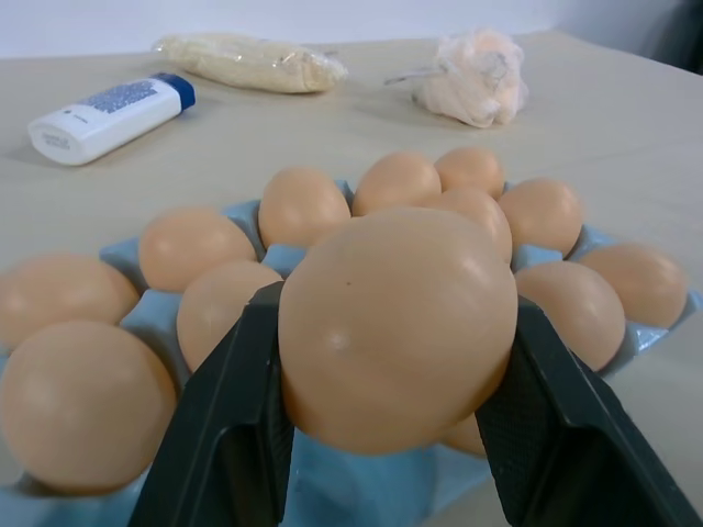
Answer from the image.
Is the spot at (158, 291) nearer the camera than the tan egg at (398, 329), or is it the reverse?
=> I'd say the tan egg at (398, 329).
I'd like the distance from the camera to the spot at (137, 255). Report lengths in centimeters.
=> Looks like 18.0 cm.
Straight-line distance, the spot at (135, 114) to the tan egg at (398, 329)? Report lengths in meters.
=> Close to 0.334 m.
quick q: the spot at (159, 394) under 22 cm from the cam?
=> Yep.
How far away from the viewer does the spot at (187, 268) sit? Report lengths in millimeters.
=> The camera is 166 mm from the spot at (187, 268).
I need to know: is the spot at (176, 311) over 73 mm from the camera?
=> Yep.
